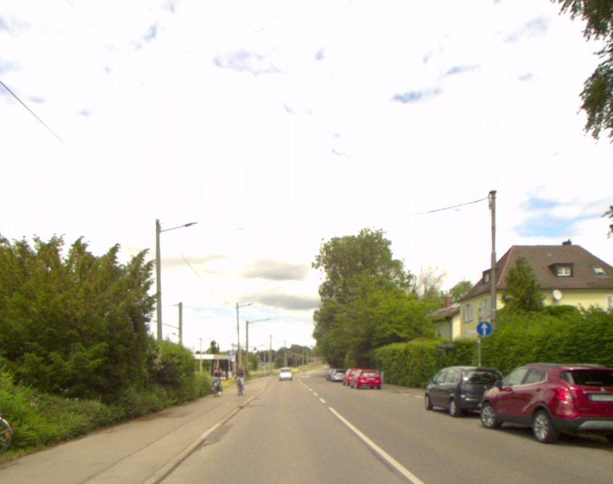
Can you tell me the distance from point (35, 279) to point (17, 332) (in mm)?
2050

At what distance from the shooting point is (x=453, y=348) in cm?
3052

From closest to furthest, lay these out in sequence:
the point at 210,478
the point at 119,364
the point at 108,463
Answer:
the point at 210,478
the point at 108,463
the point at 119,364

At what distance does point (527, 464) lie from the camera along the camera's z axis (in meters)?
8.62

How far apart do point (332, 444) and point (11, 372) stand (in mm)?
7854

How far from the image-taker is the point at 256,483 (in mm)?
6993

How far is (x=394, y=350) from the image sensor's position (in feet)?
141

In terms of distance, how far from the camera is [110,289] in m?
16.8

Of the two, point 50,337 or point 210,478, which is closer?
point 210,478

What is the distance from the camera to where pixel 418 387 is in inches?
1387

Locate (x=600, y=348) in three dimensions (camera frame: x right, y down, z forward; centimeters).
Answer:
(813, 297, 1464)

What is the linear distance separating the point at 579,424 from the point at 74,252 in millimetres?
15313

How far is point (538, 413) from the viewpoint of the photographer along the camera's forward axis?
10494 millimetres

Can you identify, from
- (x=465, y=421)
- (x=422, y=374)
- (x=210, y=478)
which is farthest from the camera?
(x=422, y=374)

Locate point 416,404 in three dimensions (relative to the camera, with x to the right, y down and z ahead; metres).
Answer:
(4.78, 7.01, 21.98)

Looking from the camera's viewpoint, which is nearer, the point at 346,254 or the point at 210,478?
the point at 210,478

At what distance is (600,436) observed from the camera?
31.5 feet

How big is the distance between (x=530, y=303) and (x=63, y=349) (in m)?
28.3

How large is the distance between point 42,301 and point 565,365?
15.3 m

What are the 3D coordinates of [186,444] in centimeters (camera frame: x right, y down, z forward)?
(-266, 437, 1067)

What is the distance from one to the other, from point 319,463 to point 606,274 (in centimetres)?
4218

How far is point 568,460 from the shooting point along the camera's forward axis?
9.11 m

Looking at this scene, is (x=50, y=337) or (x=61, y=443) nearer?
(x=61, y=443)
